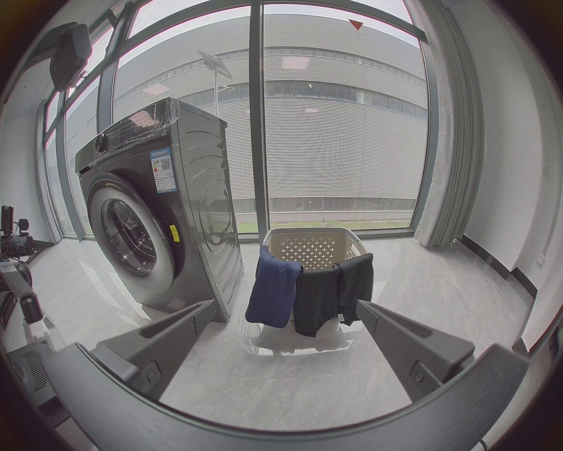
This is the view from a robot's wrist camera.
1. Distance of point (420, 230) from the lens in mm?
1060
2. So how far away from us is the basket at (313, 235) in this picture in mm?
698
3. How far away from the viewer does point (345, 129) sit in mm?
943
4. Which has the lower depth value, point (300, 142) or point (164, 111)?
point (164, 111)
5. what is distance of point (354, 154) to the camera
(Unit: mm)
1024
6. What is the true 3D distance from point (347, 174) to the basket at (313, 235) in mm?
691
